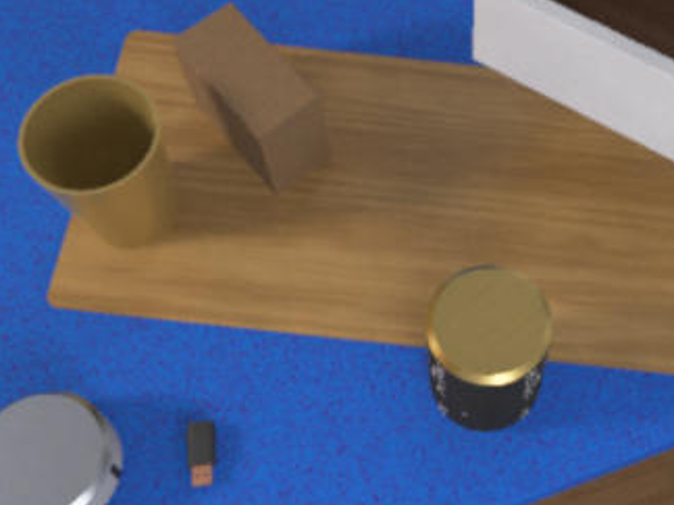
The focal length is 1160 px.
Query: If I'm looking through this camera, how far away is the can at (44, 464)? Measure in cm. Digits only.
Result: 74.3
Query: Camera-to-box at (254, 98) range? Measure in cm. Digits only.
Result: 77.4
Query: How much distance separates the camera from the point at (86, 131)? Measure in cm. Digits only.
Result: 80.2
